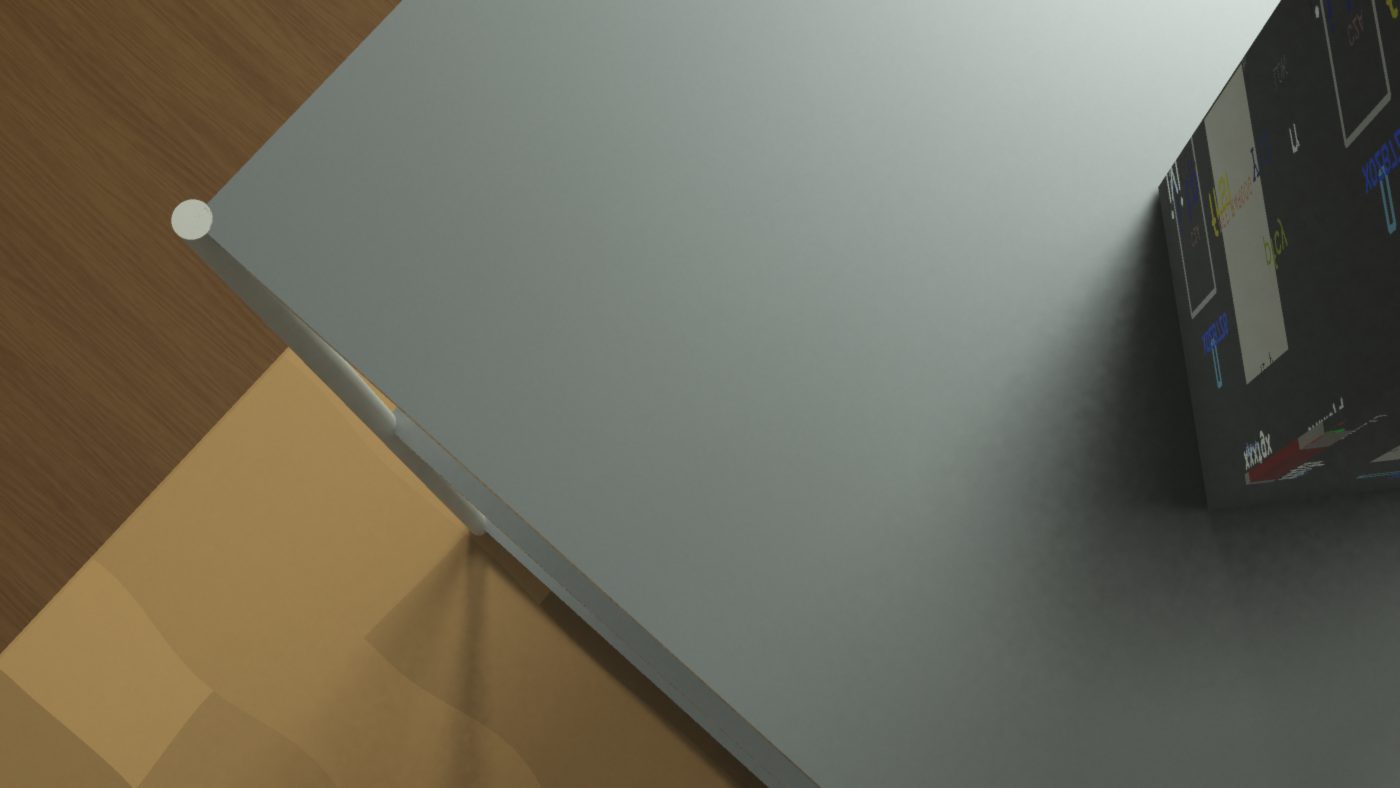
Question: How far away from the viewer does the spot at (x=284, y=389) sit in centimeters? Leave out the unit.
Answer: 95.6

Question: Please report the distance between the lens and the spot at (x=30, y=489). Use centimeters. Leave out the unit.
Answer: 178.8

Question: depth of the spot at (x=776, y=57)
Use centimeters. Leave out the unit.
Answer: 46.0

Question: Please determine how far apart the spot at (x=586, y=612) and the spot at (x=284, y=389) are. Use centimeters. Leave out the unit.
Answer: 16.1

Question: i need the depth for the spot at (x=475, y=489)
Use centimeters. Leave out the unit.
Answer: 68.9

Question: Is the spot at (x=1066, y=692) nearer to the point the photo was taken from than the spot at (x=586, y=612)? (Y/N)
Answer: Y

